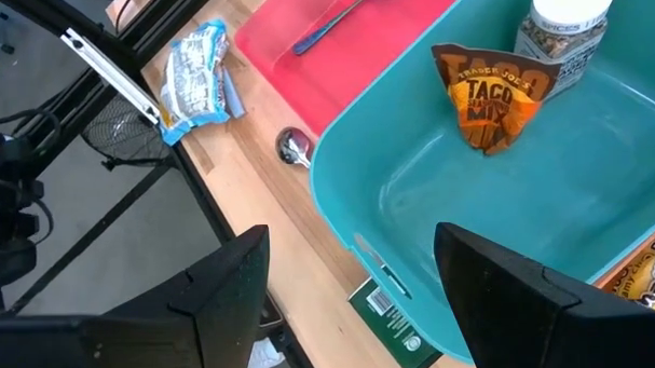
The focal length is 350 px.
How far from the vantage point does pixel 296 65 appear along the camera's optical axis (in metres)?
0.429

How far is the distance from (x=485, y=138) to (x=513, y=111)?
0.159ft

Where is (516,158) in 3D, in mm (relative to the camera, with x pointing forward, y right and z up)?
(310, 167, 23)

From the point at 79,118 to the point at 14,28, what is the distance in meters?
3.013

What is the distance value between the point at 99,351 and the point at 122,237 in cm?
185.9

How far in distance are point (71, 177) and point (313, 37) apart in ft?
6.649

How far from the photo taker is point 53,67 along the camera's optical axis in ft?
7.312

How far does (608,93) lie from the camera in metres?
0.297

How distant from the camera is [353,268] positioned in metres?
0.341

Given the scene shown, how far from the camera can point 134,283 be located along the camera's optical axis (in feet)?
5.008

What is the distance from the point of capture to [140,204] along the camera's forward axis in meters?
1.636

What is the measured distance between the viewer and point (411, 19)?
38.7cm

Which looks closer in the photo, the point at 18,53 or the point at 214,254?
the point at 214,254

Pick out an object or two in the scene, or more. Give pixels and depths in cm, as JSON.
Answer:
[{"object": "taco mix packet", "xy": [485, 91], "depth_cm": 25.7}, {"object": "spice jar", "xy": [567, 23], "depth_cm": 22.5}]

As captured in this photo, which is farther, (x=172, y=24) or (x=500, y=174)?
(x=172, y=24)

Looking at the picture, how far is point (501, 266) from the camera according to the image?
75 millimetres

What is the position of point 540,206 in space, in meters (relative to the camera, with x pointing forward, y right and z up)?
(0.293, 0.178, -0.019)

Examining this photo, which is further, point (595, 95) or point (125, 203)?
point (125, 203)
